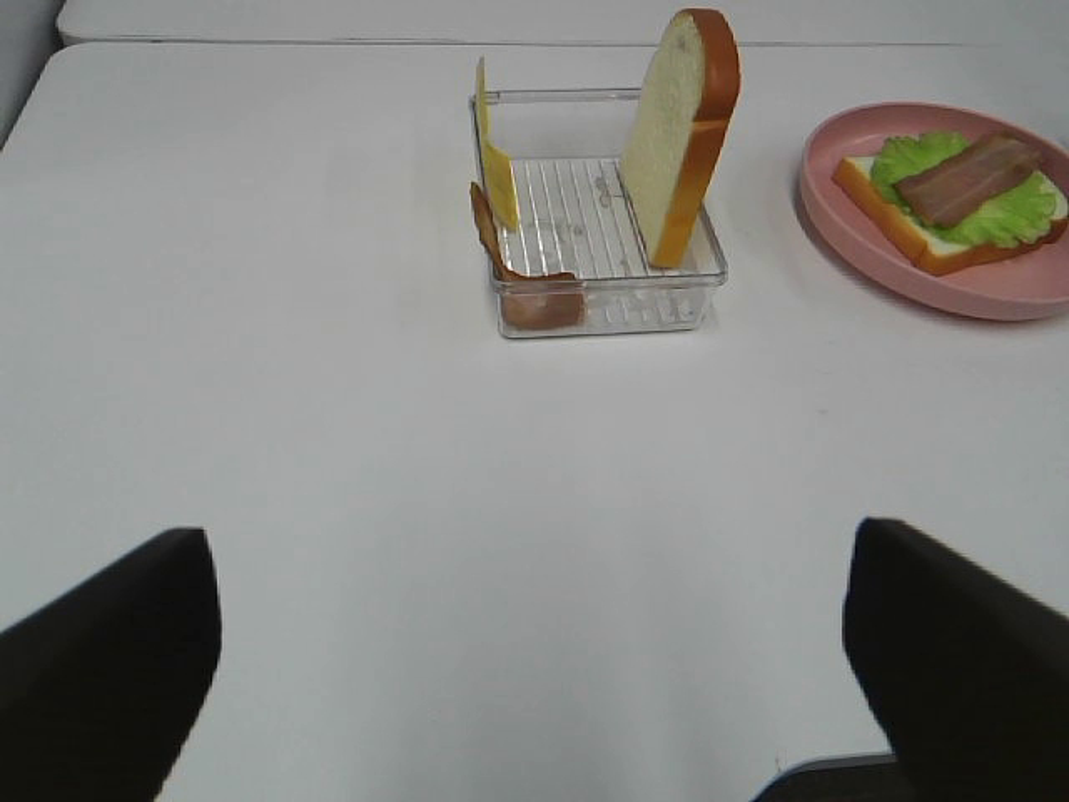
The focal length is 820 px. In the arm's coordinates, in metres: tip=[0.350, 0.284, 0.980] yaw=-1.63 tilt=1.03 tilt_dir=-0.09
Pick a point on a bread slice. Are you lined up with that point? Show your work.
Bread slice: at (692, 82)
Where the gripper would land if it went straight down: below the picture
Offset right in the picture ≈ 0.099 m
Offset up in the picture ≈ 0.355 m
Picture right, in the arm's axes = (cos(yaw), sin(yaw)) = (cos(-1.63), sin(-1.63)) = (-0.059, -0.998)
Picture up, in the arm's axes = (-sin(yaw), cos(yaw)) = (0.998, -0.059)
Move = offset right · picture right + offset up · picture up = 0.099 · (-0.059, -0.998) + 0.355 · (0.998, -0.059) = (0.348, -0.120) m
Target = tip + move = (0.350, 0.284) + (0.348, -0.120) = (0.698, 0.164) m
Length of the move = √(0.348² + (-0.120)²) = 0.368 m
Lined up (within 0.02 m)? 0.368 ≥ 0.02, so no
